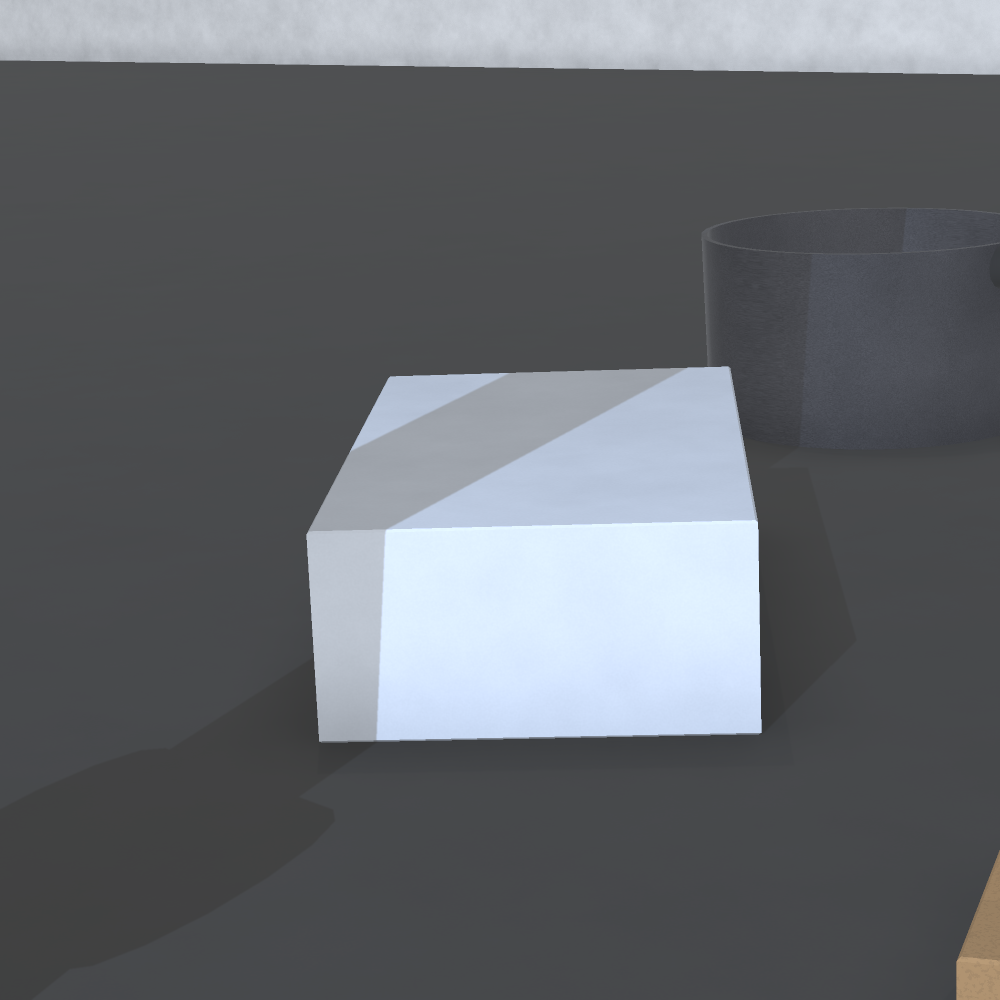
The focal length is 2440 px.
How far is the box located at 540,561 from where the picture was taken? I'd say 775 millimeters.
How far is the spot at pixel 461,739 from where the picture was taken? I'd say 792 millimeters.
How far is the spot at pixel 482,646 from where the picture was taken? I'd say 783 millimeters.
How far is the spot at pixel 339,596 from where the picture was taken? I'd say 782 millimeters.
How far is the spot at pixel 461,83 from where the picture was taken? I'd say 3605 millimeters.
How far is the spot at pixel 571,471 from where the picture was taken? I'd say 844 millimeters.
depth from camera for the spot at pixel 741,581 773 millimeters from the camera.
